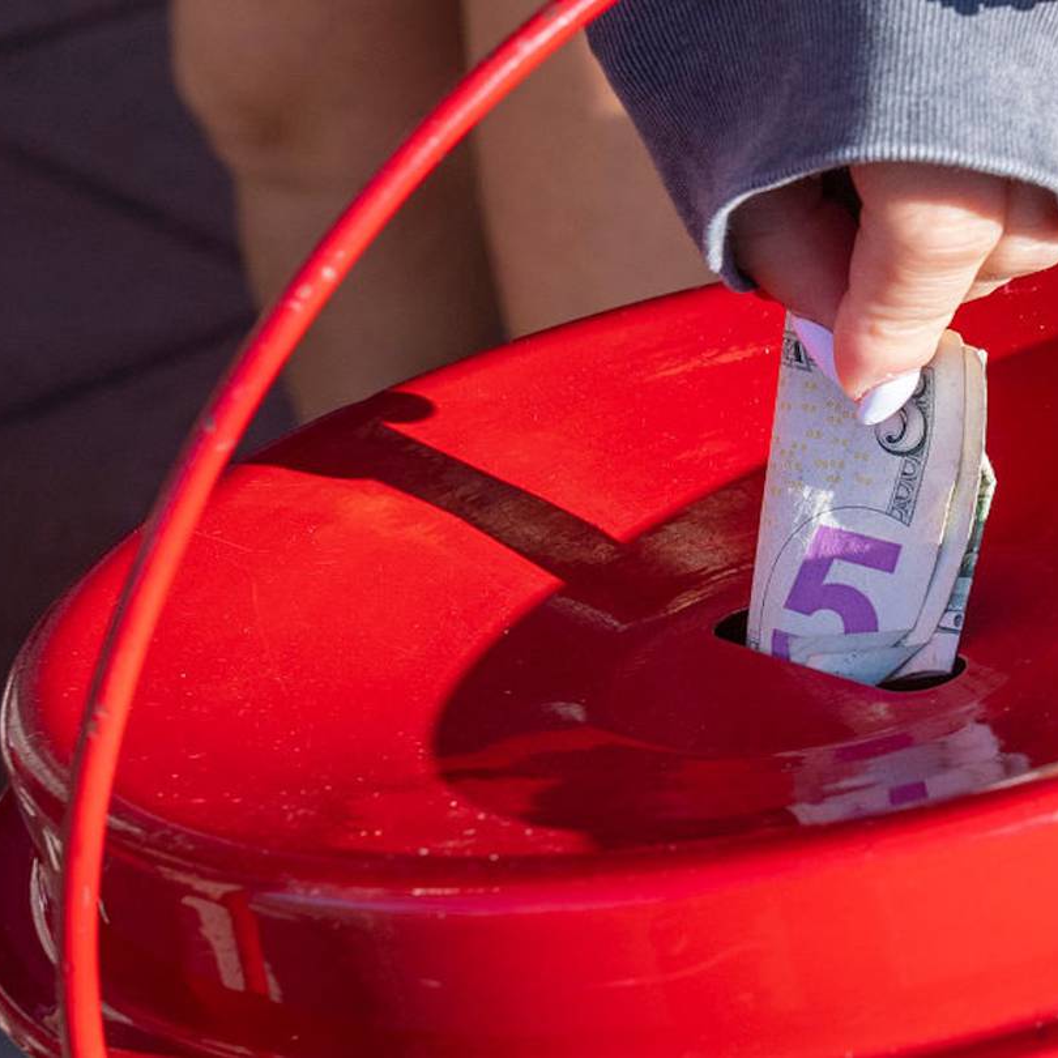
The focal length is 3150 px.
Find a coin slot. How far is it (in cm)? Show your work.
Location: (896, 686)
Edges: (712, 626), (956, 677)
Apparent size = √((956 - 712)² + (677 - 626)²) = 249 px
Physical size ≈ 4.4 cm
Distance from the camera = focal length · physical size / apparent size = 3150 · 4.4 / 249 = 55.7 cm
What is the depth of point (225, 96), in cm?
75.1
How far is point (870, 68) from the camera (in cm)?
44.6
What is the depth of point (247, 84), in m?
0.746
